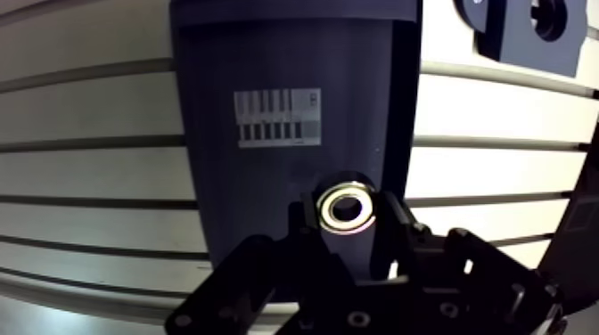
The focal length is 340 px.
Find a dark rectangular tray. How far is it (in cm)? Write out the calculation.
Position in the image: (266, 63)
Opposite edges: (184, 133), (412, 133)
Span in pixels = 412 - 184 = 228 px
Real span ≈ 12.7 cm
Depth = focal length * real span / span in pixels = 340 * 12.7 / 228 = 18.9 cm
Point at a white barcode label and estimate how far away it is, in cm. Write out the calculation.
Position in the image: (277, 117)
Opposite edges: (235, 119), (321, 116)
Span in pixels = sqrt((321 - 235)^2 + (119 - 116)^2) = 86 px
Real span ≈ 5.1 cm
Depth = focal length * real span / span in pixels = 340 * 5.1 / 86 = 20.2 cm
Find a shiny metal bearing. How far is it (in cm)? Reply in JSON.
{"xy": [348, 207], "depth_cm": 18.2}
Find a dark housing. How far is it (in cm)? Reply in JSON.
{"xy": [526, 33], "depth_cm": 15.5}
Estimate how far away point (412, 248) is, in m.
0.118
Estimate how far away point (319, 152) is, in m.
0.212
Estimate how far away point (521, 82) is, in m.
0.198
